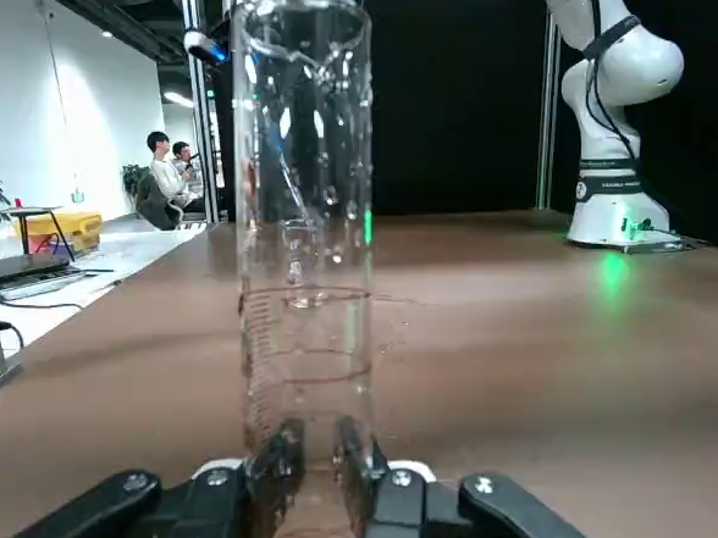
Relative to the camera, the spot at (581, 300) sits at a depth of 26.3 inches.
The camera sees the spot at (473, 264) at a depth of 35.7 inches.
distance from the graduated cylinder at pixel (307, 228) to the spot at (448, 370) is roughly 15.7 inches
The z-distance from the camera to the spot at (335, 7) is 3.8 inches.
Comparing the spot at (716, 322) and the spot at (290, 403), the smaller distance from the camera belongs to the spot at (290, 403).
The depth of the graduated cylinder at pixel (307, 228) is 4.0 inches.
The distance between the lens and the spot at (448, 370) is 18.6 inches.
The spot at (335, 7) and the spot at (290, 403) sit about 3.3 inches from each other.
